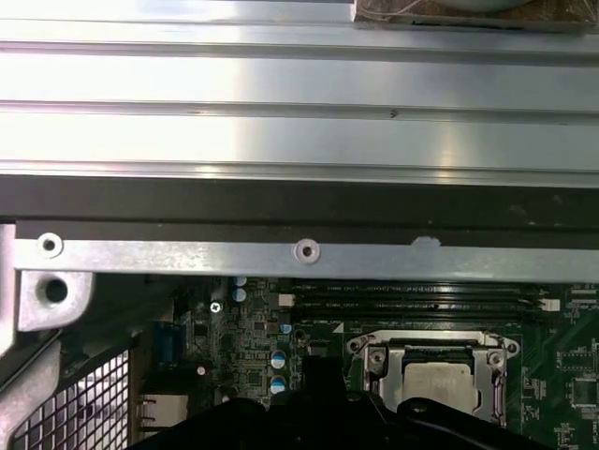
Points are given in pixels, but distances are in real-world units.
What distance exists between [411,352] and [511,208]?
0.538ft

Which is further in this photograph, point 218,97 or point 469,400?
point 218,97

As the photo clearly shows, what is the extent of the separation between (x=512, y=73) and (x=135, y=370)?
29.7 centimetres

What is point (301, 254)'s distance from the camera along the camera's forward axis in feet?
0.23

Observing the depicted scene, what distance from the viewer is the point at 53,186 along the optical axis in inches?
2.79

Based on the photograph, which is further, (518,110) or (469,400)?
(518,110)

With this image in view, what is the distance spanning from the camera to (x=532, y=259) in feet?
0.23

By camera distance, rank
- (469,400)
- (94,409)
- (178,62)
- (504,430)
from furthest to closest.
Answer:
(178,62) > (469,400) > (94,409) > (504,430)

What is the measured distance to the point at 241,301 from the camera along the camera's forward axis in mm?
219

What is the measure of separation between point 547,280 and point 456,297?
0.513ft

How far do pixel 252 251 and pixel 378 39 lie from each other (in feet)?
0.76

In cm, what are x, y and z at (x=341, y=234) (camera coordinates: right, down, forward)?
(0.8, 0.1, 7.2)

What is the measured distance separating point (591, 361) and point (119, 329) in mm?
259

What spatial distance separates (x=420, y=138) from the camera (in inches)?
9.91

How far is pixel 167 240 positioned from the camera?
0.234 feet

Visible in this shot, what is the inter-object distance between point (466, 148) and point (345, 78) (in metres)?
0.10

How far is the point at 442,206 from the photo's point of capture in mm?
71

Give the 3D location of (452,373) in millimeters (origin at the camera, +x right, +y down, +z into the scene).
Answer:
(89, 82, 211)

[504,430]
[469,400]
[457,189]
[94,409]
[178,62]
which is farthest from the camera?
[178,62]

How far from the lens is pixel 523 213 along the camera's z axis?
70mm

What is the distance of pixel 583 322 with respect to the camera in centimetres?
22.0

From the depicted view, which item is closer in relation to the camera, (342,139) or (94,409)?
(94,409)

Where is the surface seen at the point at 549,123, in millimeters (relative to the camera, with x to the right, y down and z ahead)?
(173, -72, 251)
